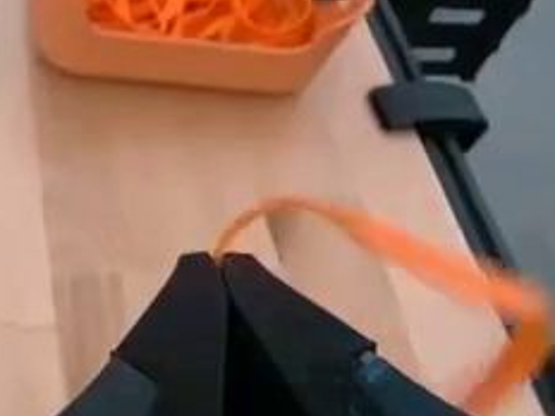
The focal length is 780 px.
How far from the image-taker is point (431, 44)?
66.5 centimetres

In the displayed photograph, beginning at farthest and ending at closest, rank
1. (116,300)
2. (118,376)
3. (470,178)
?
1. (470,178)
2. (116,300)
3. (118,376)

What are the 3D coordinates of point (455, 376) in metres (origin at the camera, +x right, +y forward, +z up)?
(0.068, 0.324, -0.066)

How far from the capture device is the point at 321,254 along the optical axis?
0.337 meters

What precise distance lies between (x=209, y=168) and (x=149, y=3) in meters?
0.086

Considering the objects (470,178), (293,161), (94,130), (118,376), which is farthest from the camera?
(470,178)

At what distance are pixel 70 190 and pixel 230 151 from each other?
77 mm

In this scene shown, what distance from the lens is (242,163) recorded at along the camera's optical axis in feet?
1.156

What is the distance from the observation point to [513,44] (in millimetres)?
1881

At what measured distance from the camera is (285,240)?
1.101ft

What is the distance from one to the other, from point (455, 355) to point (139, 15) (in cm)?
20.2

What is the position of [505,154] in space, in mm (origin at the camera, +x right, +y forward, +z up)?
(449, 1654, 111)

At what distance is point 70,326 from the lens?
28.2 cm

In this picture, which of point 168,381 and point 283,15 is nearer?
point 168,381

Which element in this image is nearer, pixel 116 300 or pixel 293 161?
pixel 116 300

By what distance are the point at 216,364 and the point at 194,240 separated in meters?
0.248

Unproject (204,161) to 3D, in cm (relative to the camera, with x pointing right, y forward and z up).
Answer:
(-3.4, 34.7, 2.1)

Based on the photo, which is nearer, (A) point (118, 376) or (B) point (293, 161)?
(A) point (118, 376)

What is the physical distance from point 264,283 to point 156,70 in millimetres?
265

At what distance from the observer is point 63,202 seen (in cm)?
31.1

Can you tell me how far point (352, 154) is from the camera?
1.233 ft

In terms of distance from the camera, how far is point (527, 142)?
1.699 meters
